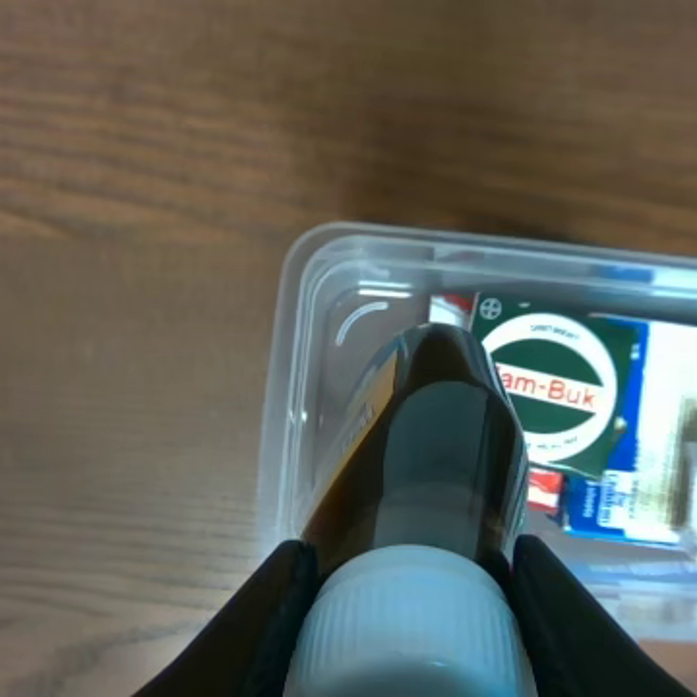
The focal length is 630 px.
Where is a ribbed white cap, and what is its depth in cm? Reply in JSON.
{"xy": [411, 632], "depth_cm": 6.9}
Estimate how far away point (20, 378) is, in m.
0.293
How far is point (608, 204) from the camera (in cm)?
31.9
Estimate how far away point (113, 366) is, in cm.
29.7
